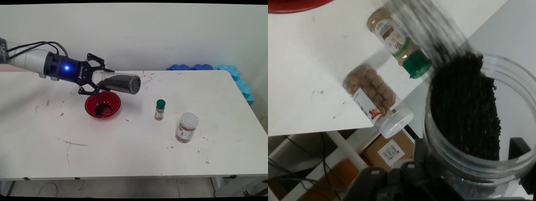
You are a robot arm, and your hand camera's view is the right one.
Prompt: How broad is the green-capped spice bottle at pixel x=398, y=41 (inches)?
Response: Something like 1.2 in.

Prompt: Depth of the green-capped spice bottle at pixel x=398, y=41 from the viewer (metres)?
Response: Maybe 0.391 m.

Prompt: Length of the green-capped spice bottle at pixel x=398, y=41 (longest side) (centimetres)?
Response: It's about 10.6 cm long.

